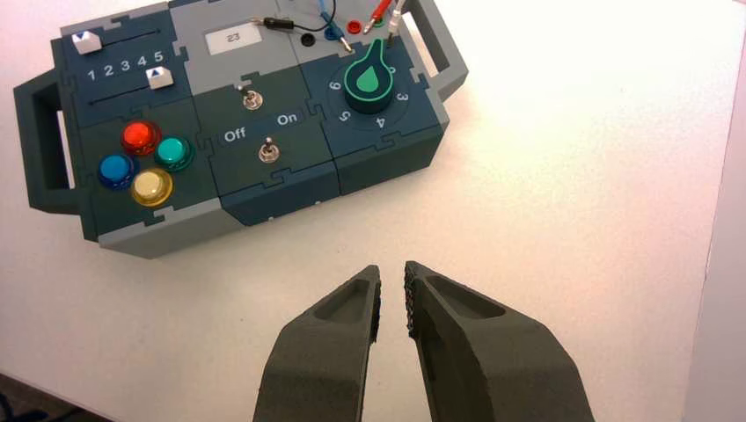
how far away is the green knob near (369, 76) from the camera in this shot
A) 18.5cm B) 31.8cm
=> B
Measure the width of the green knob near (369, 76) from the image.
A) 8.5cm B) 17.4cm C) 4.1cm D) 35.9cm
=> C
